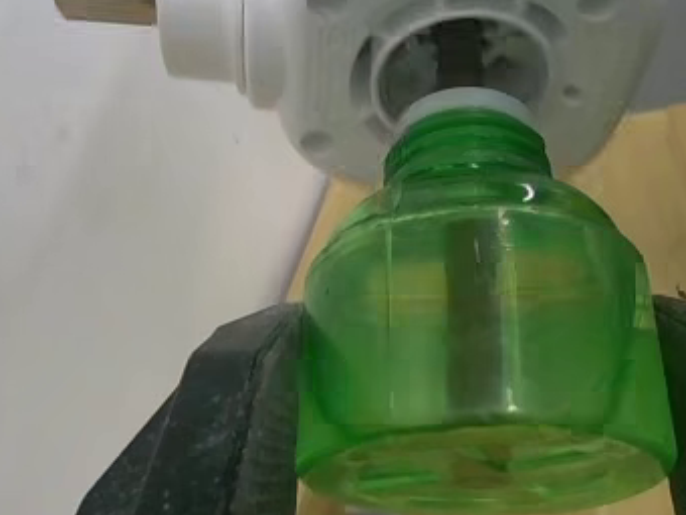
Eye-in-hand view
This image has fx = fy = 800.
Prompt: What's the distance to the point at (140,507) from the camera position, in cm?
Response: Roughly 6.4 centimetres from the viewpoint.

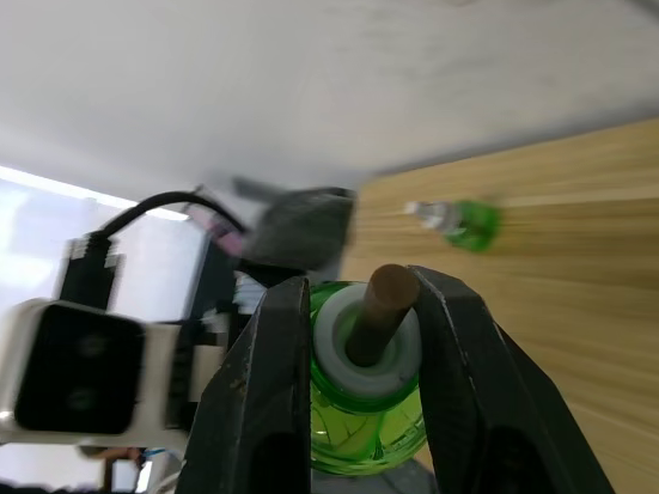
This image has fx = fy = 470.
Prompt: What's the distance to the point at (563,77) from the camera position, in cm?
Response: Roughly 31.5 centimetres from the viewpoint.

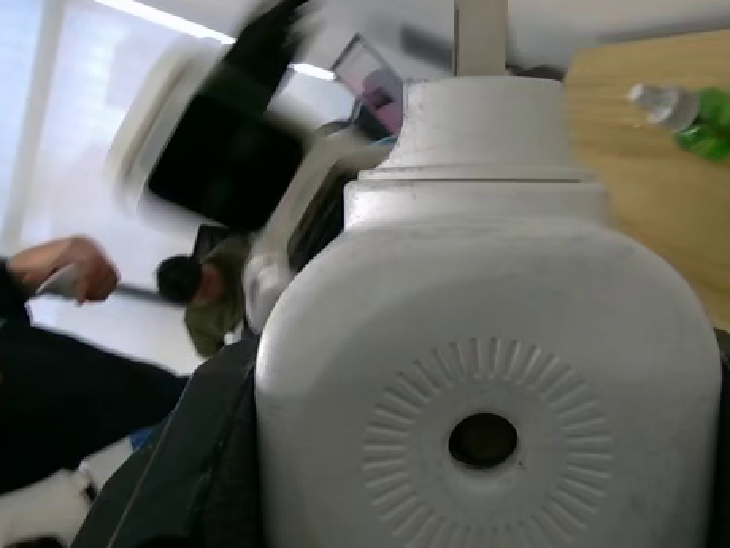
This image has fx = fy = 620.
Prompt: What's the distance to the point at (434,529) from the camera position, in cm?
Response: Roughly 7.4 centimetres from the viewpoint.

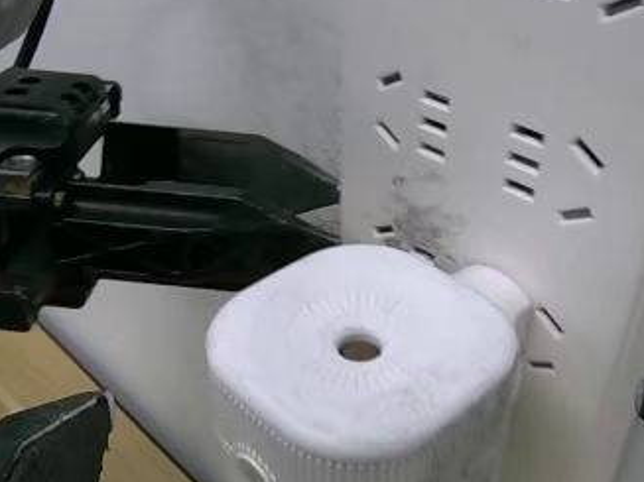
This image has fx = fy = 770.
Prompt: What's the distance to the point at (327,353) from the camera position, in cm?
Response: Roughly 14.0 centimetres from the viewpoint.

